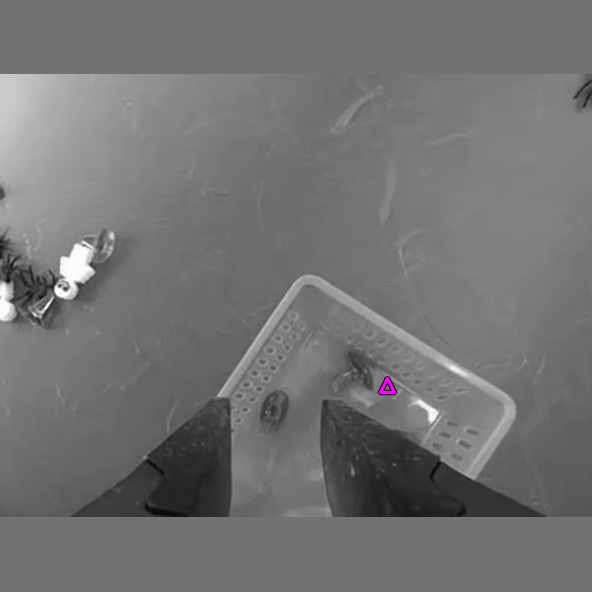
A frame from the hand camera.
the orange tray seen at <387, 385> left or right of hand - right
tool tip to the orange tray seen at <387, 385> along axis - 148 millimetres
